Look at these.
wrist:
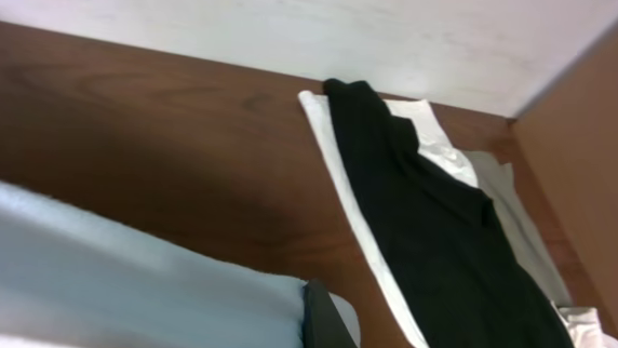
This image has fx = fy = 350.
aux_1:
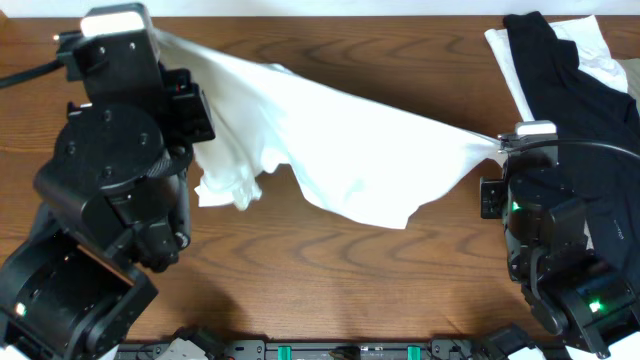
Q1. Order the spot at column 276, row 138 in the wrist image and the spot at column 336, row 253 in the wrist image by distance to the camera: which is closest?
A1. the spot at column 336, row 253 in the wrist image

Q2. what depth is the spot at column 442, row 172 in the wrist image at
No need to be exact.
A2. about 543 millimetres

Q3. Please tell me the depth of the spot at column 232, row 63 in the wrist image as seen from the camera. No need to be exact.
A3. about 601 millimetres

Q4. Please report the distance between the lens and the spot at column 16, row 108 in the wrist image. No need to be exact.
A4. about 440 millimetres

